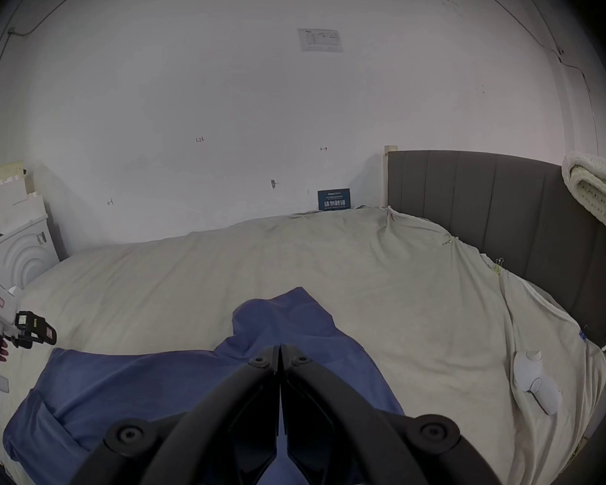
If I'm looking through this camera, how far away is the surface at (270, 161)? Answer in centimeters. 100.3 centimeters
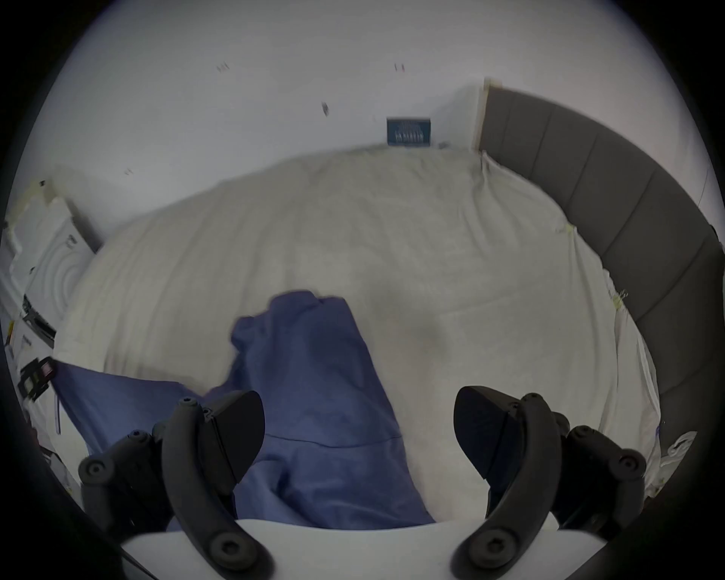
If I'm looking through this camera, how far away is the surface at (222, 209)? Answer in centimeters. 46.3 centimeters
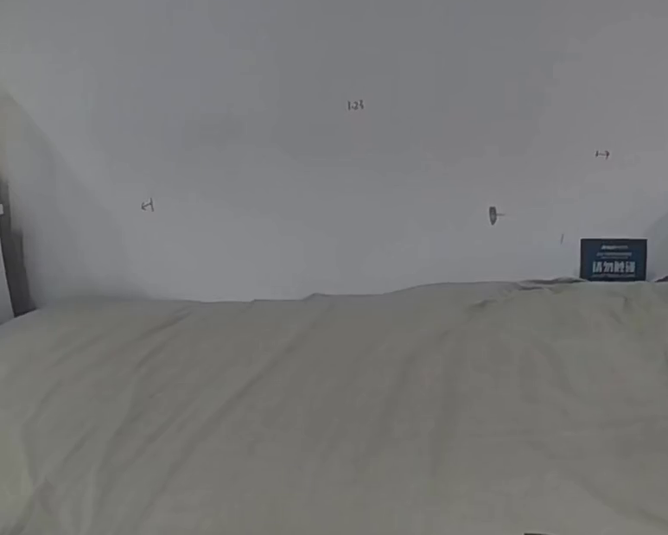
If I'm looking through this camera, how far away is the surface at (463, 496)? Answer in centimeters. 40.6 centimeters
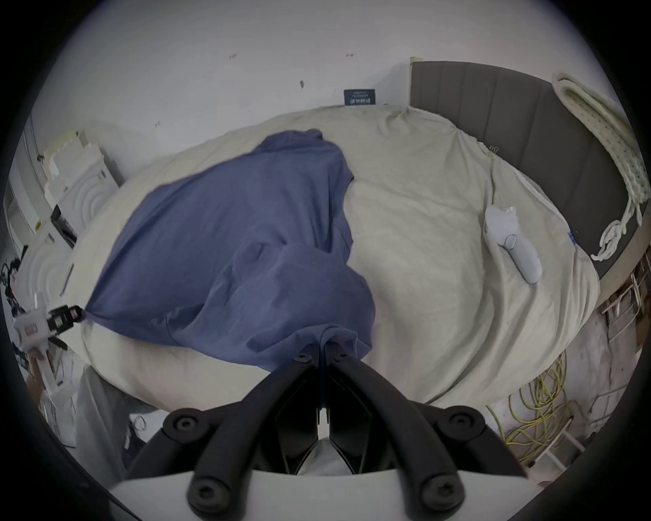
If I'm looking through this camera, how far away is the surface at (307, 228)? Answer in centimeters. 25.0 centimeters
